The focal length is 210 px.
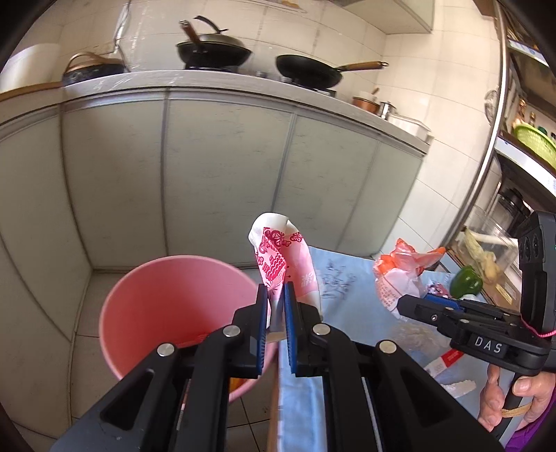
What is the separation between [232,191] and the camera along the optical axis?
70.3 centimetres

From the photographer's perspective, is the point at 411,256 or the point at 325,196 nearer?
the point at 411,256

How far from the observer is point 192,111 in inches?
19.75

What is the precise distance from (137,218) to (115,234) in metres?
0.12

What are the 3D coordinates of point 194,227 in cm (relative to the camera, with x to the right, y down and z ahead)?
(-29.7, -3.0, 73.7)

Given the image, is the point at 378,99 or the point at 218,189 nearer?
the point at 218,189

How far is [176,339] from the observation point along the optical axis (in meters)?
0.36

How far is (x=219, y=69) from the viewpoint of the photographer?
624 mm

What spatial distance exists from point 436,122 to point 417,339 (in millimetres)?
1102

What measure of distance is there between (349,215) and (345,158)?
29.5 cm

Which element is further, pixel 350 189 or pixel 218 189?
pixel 350 189

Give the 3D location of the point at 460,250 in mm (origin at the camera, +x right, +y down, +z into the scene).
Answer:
(570, 45, 479)

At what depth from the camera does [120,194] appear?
559mm

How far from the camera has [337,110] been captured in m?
0.62

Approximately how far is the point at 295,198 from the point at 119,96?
71.0 cm

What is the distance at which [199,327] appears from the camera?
0.38 metres

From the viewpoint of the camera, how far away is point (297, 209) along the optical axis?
0.84 m
